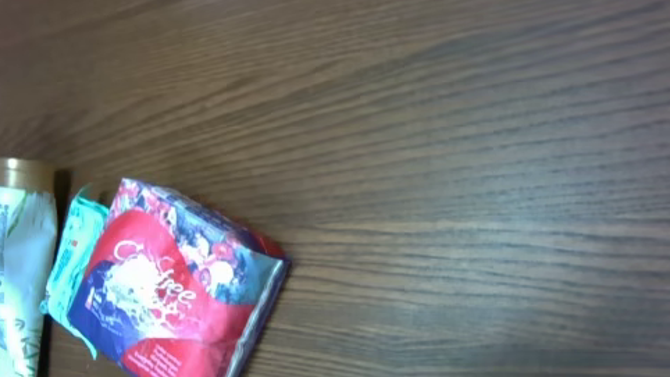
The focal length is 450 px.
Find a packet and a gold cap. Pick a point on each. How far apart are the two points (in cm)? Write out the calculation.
Packet: pixel (184, 276), depth: about 28.6 cm
Gold cap: pixel (27, 174), depth: about 38.4 cm
Difference in the image plane: about 18.2 cm
Depth difference = 38.4 - 28.6 = 9.8 cm
Distance = sqrt(difference in the image plane^2 + depth difference^2) = sqrt(18.2^2 + 9.8^2) = 20.7 cm
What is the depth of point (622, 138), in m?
0.249
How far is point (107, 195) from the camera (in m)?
0.406
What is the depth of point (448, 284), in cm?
27.8
